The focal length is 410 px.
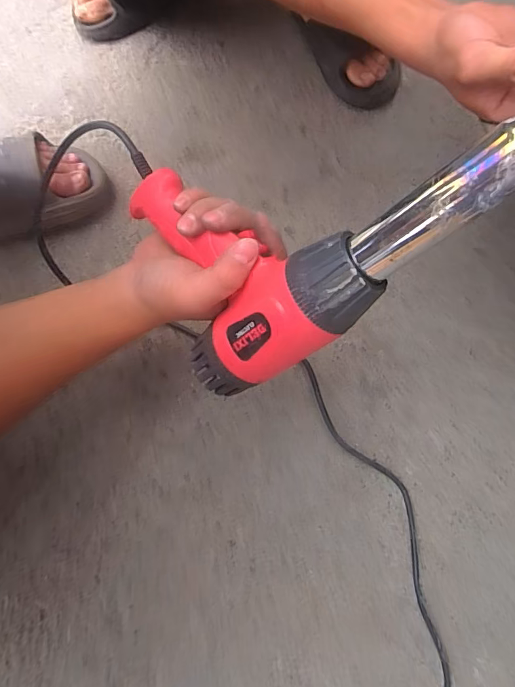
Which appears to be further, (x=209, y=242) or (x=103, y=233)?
(x=103, y=233)

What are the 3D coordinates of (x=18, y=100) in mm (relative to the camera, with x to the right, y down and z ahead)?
(-348, -363, 634)

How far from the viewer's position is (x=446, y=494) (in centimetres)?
45.4

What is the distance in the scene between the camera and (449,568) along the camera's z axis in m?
0.439

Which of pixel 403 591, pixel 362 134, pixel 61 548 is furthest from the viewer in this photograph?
pixel 362 134

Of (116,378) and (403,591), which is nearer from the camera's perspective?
(403,591)

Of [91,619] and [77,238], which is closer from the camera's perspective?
[91,619]

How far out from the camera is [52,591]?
48.1 centimetres

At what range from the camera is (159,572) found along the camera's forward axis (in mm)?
472

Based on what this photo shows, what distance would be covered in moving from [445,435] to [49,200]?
559 millimetres

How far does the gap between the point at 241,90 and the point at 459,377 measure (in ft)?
1.690

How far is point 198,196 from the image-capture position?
0.978 ft

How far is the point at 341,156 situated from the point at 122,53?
0.386 m

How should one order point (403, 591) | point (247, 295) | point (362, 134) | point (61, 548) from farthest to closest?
point (362, 134)
point (61, 548)
point (403, 591)
point (247, 295)

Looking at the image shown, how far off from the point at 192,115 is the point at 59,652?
65.8 cm

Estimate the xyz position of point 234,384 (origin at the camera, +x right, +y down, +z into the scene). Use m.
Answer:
(-0.014, 0.027, 0.309)

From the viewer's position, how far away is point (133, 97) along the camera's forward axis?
2.004 ft

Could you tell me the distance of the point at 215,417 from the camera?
1.640 ft

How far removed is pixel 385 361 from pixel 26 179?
0.481 meters

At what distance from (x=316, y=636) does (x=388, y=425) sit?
0.223 metres

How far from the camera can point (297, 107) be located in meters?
0.580

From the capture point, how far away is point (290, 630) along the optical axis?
44.8 centimetres

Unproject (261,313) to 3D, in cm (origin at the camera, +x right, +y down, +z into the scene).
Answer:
(0.4, -2.1, 26.3)
